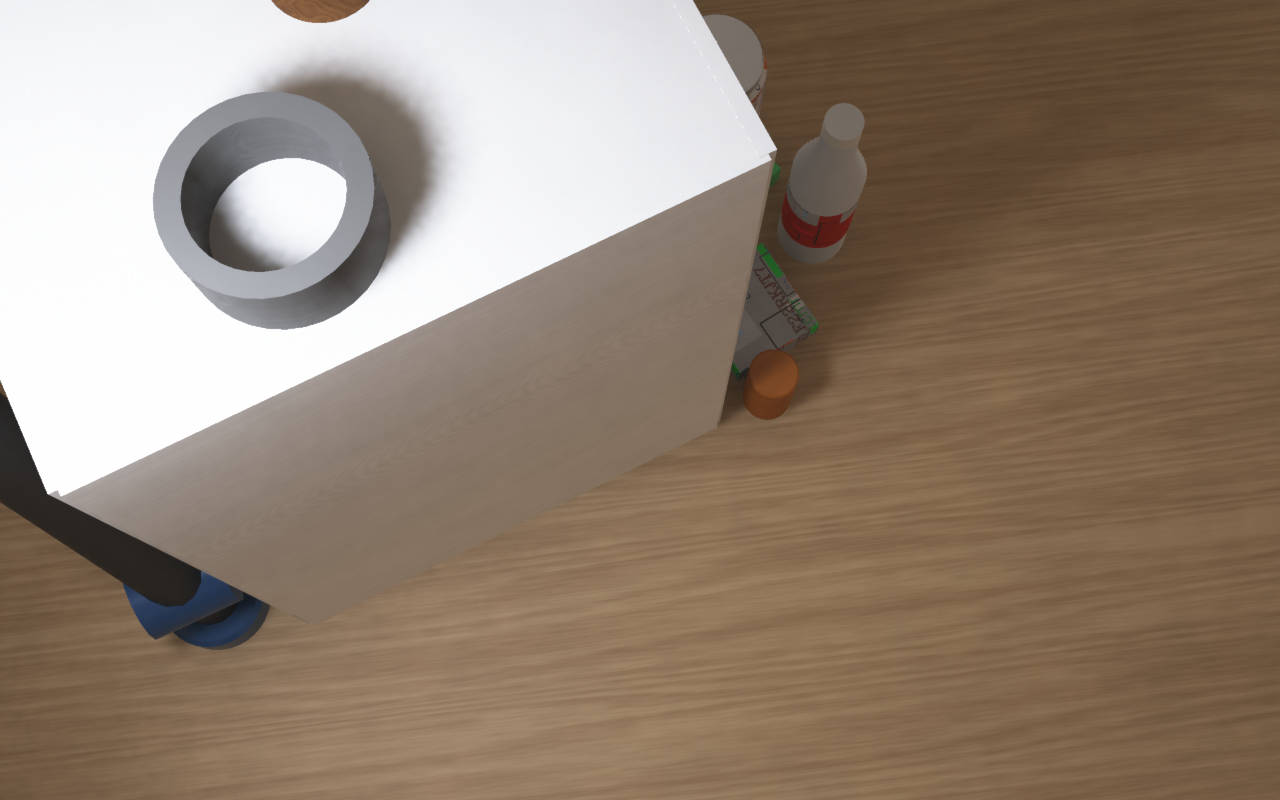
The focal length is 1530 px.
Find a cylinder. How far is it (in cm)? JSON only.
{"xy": [770, 384], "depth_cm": 124.5}
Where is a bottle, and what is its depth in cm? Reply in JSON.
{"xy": [824, 188], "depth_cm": 120.4}
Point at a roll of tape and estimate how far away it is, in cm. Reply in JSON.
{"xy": [248, 146], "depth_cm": 73.7}
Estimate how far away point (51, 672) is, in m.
1.27
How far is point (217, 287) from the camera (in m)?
0.69
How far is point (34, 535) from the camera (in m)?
1.29
